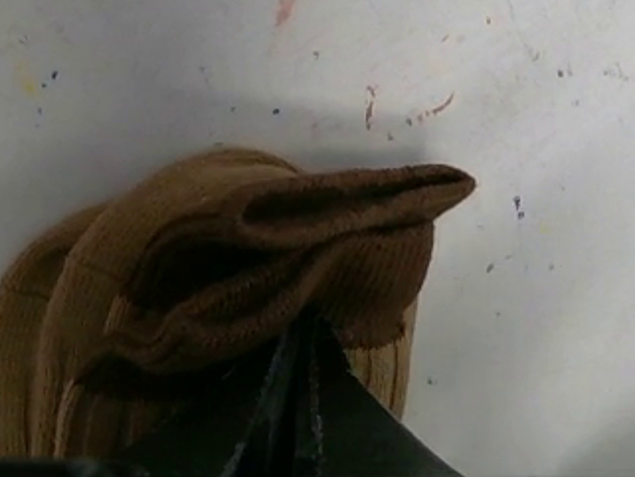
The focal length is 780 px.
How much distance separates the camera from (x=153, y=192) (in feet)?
0.428

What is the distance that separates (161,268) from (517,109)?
0.098 metres

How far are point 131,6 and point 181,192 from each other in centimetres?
3.2

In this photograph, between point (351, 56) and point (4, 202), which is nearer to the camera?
point (4, 202)

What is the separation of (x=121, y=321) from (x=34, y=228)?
2.3 cm

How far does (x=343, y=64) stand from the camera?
0.153 meters

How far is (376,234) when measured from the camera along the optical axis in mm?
143

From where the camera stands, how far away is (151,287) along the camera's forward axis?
0.124 meters

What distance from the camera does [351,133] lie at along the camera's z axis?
15.8 centimetres

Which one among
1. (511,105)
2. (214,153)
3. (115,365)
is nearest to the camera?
(115,365)

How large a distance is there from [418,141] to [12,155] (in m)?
0.083

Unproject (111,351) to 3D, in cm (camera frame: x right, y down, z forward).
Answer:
(-3.2, 1.8, 12.1)

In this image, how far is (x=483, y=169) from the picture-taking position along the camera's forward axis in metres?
0.180

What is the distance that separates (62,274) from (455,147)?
0.299ft

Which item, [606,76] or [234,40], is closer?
[234,40]

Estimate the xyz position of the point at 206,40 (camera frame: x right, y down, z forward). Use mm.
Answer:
(-20, -35, 137)

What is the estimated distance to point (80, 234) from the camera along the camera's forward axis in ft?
0.422

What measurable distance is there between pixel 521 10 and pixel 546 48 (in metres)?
0.013

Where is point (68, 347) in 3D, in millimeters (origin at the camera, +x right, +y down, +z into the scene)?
(-40, 18, 125)

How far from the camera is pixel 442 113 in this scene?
169 millimetres

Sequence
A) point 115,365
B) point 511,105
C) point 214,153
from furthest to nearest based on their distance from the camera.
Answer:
point 511,105
point 214,153
point 115,365

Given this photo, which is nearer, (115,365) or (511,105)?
(115,365)

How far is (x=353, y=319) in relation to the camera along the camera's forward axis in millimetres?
145
